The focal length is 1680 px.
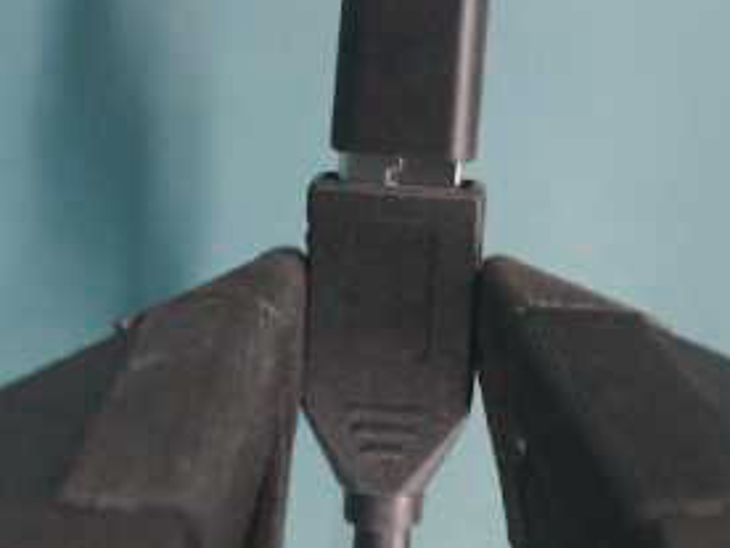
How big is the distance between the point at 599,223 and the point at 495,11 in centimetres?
3.2

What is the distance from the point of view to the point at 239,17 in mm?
205

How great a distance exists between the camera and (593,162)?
22.5 cm

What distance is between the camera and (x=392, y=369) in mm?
160

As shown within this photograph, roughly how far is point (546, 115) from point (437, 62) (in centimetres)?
6.4

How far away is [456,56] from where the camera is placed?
16.0cm

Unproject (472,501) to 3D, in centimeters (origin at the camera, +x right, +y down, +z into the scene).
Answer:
(1.4, 3.0, 22.2)

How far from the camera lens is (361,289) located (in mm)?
159

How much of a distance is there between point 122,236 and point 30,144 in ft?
0.052

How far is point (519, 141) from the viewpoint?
0.724ft

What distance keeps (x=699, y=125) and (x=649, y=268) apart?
21 mm

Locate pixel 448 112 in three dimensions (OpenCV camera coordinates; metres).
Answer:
(0.008, -0.015, 0.159)

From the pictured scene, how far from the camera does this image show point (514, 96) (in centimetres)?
21.9

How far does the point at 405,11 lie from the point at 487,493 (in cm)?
8.3

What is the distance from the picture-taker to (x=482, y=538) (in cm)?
22.4

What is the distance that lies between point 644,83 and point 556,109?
0.013m

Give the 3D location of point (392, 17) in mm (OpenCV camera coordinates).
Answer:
(3, -25, 161)

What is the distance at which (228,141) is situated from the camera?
0.677ft
